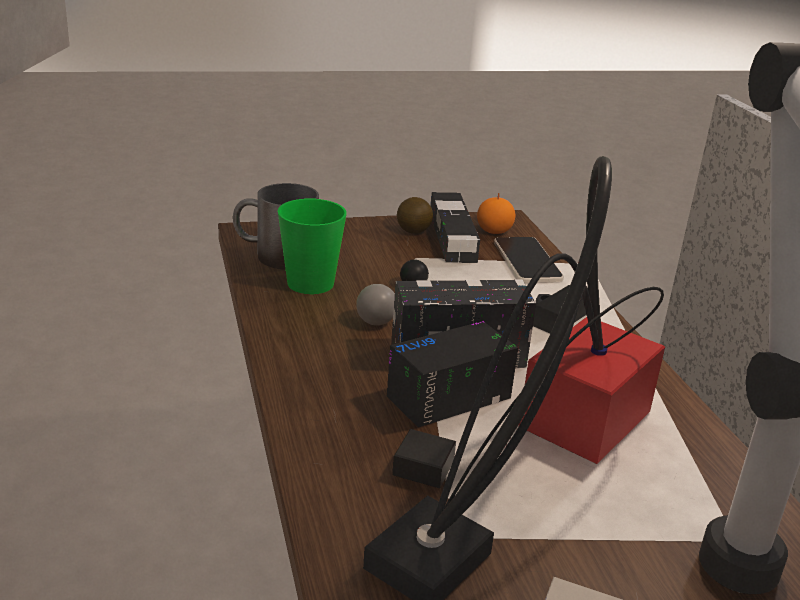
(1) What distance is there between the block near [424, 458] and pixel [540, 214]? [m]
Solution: Roughly 2.91 m.
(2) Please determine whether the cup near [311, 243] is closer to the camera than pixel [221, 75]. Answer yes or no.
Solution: Yes.
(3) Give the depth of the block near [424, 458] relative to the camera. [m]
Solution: Roughly 0.90 m.
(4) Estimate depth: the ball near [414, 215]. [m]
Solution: Roughly 1.41 m.
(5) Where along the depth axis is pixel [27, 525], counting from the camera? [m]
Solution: Roughly 1.98 m.
